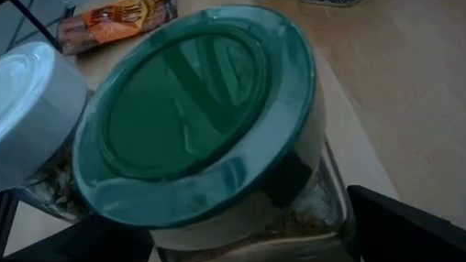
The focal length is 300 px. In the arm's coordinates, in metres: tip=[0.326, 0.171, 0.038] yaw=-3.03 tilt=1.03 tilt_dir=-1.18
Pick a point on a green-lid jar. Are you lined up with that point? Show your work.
Green-lid jar: pixel (203, 108)
Spot straight below the gripper: (251, 197)
Offset right in the picture ≈ 0.010 m, ignoring height (the point only appears left of the landing spot because of the viewpoint)
Offset up in the picture ≈ -0.008 m, ignoring height (the point only appears above the landing spot because of the viewpoint)
Picture right, in the arm's axes = (cos(yaw), sin(yaw)) = (cos(-3.03), sin(-3.03)) = (-0.994, -0.111)
Picture up, in the arm's axes = (-sin(yaw), cos(yaw)) = (0.111, -0.994)
Move = offset right · picture right + offset up · picture up = 0.010 · (-0.994, -0.111) + (-0.008) · (0.111, -0.994) = (-0.011, 0.007) m
Target = tip + move = (0.326, 0.171) + (-0.011, 0.007) = (0.315, 0.178) m
Distance to move = √((-0.011)² + 0.007²) = 0.013 m
Lined up (within 0.02 m)? 0.013 < 0.02, so yes
